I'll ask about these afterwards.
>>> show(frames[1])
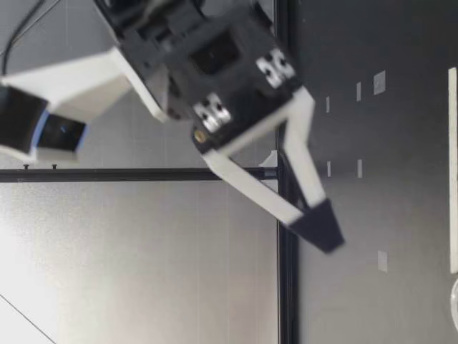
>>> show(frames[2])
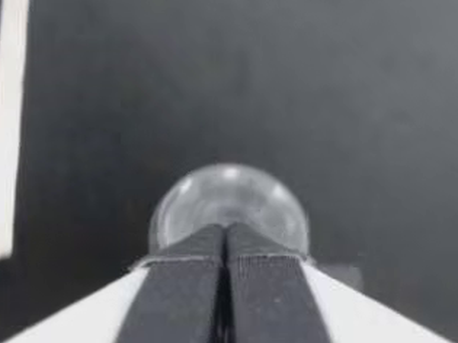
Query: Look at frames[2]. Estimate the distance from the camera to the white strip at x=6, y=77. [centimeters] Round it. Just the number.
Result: 32
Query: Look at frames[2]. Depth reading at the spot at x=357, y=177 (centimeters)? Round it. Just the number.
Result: 32
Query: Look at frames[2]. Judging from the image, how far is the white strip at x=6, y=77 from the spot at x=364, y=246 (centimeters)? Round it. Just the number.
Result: 13
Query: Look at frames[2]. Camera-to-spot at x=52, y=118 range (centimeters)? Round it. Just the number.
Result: 31
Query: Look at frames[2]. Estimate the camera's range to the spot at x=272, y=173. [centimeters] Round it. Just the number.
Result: 31
